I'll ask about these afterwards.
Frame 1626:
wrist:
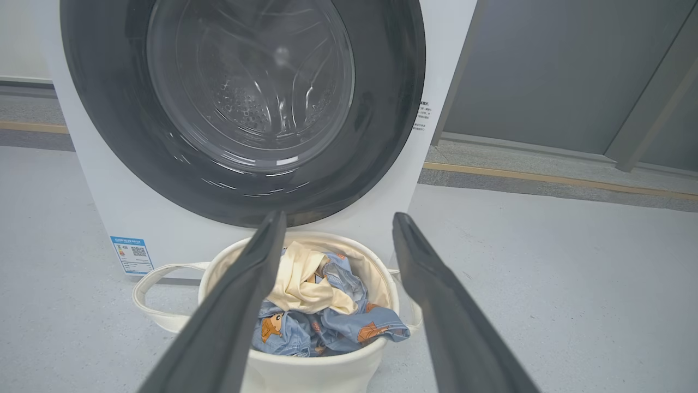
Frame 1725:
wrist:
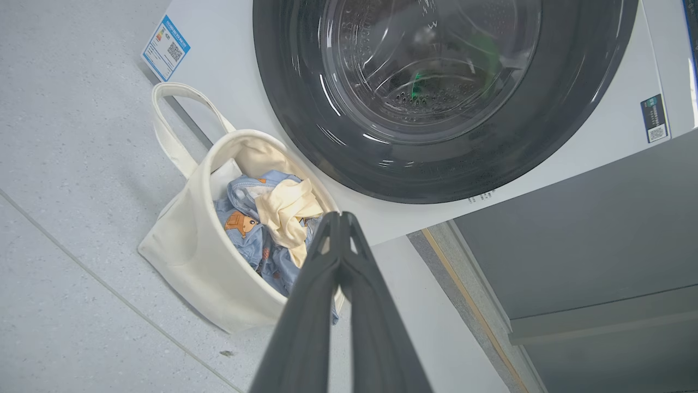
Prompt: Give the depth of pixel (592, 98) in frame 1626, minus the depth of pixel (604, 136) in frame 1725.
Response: 101.7 cm

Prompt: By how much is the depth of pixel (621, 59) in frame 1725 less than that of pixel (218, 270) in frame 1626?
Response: 15.5 cm

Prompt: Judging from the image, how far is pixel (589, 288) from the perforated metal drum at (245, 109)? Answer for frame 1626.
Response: ~110.5 cm

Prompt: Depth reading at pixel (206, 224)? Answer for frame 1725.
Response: ~32.9 cm

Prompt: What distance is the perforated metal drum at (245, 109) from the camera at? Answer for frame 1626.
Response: ~43.6 cm

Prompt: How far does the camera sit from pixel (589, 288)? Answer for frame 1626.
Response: ~81.4 cm

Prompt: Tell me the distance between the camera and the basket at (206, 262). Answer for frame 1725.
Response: ~36.7 cm

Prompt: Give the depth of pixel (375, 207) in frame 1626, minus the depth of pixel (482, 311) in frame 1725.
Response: -95.4 cm

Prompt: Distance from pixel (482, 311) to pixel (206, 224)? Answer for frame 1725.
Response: ~161.4 cm

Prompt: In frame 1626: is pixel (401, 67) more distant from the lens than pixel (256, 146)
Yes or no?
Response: No

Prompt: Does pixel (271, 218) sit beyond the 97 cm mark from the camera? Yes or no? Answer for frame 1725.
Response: No

